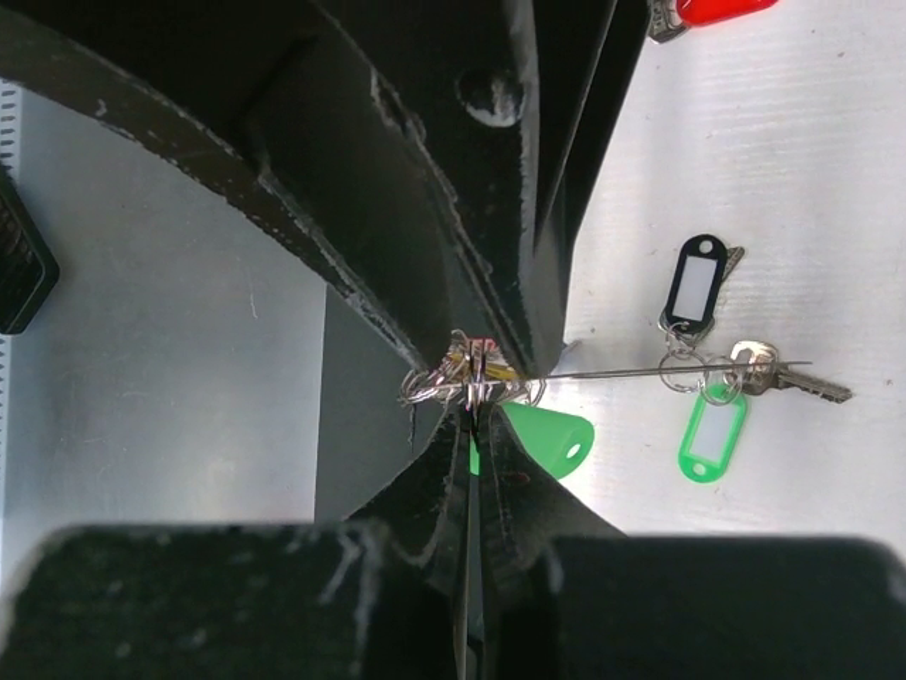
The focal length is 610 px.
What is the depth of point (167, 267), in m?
0.439
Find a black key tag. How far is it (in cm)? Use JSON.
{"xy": [702, 254], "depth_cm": 29.3}
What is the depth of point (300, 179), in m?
0.093
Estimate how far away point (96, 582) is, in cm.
3.1
